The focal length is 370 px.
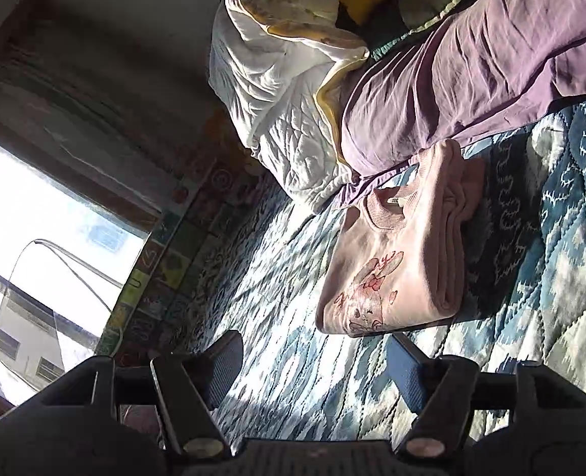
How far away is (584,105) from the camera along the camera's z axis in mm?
196

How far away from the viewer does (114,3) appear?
1.352 metres

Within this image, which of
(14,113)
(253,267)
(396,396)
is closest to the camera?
(396,396)

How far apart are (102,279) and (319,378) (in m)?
1.718

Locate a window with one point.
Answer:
(25, 271)

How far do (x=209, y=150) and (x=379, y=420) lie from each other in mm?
1771

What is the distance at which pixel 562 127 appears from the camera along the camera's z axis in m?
0.212

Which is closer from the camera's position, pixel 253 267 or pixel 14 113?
pixel 253 267

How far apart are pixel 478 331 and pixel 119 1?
6.002ft

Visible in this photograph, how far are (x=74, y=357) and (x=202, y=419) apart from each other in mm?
2095

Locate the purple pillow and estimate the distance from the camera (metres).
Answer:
[495, 74], 0.289 metres

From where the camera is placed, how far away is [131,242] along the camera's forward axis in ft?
6.071

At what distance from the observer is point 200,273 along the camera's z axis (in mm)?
1879

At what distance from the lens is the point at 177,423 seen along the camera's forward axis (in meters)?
0.062

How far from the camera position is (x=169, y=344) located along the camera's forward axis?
72.52 inches

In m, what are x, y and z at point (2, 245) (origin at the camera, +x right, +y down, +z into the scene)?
(-1.639, 0.028, 1.660)

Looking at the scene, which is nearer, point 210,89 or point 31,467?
point 31,467

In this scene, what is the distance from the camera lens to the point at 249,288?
0.997 m

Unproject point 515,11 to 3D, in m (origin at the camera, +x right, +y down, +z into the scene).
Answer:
(0.185, -0.195, 0.236)
